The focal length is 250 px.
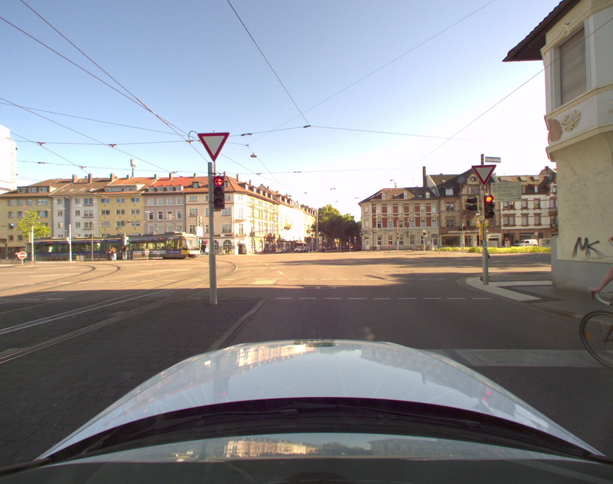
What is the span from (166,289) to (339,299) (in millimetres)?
5978

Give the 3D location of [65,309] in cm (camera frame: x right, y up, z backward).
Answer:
(-570, -157, -608)

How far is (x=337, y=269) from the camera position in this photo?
14770 millimetres

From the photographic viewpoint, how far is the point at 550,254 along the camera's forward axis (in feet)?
24.9

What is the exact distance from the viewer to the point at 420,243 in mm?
56803

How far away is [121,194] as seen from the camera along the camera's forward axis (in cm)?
5830

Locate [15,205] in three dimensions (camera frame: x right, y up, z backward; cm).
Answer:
(-6777, 846, -6016)

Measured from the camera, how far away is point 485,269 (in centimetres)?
1344

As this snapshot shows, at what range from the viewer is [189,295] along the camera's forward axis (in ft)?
24.3

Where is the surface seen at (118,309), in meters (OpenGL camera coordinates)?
(-4.36, -1.55, -5.94)

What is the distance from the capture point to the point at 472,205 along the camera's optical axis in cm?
895

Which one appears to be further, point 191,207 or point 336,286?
point 191,207

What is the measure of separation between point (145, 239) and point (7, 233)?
179ft

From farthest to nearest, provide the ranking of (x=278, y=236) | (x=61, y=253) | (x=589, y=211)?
(x=278, y=236) > (x=61, y=253) > (x=589, y=211)

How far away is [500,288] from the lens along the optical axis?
25.9 feet

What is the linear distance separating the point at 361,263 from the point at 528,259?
12969 millimetres

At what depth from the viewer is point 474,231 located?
179ft

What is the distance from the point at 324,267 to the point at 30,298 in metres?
12.5

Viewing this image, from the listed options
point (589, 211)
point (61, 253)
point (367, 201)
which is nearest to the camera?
point (589, 211)

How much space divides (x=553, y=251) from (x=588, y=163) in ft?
8.35

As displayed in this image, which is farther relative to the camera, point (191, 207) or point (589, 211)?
point (191, 207)

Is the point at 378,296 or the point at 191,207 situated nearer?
the point at 378,296

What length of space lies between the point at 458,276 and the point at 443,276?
582 mm
